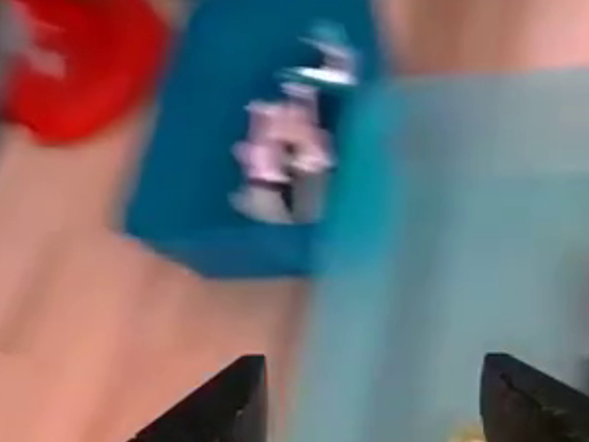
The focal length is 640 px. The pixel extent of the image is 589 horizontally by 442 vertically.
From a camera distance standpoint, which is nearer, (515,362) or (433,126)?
(515,362)

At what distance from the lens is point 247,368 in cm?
9.8

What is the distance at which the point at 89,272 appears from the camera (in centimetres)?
42.4

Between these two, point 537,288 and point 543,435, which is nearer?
point 543,435

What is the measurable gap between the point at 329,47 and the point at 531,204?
17.0cm

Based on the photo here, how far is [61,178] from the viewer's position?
0.488m

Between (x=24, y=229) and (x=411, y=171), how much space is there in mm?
290

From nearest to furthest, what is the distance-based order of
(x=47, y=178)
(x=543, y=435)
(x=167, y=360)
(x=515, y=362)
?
1. (x=543, y=435)
2. (x=515, y=362)
3. (x=167, y=360)
4. (x=47, y=178)

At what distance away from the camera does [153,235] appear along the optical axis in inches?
14.18

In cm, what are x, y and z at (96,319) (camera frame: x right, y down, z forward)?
(-12.4, 6.2, 39.9)

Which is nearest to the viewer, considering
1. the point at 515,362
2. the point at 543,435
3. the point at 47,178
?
the point at 543,435

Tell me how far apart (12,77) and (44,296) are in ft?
0.717

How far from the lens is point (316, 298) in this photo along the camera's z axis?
343 millimetres

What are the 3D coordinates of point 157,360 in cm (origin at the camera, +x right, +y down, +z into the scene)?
(-7.9, 8.1, 36.4)

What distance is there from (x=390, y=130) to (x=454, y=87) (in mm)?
62

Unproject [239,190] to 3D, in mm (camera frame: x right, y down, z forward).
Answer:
(-34, -19, 406)

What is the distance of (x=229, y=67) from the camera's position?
46.2 centimetres

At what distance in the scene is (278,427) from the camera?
31.2 centimetres

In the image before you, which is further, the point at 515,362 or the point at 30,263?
the point at 30,263

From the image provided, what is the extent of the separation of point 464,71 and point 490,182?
85 millimetres

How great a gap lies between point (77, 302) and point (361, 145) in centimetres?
21.5

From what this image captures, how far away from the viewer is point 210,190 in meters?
0.417

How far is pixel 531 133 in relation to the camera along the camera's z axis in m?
0.342
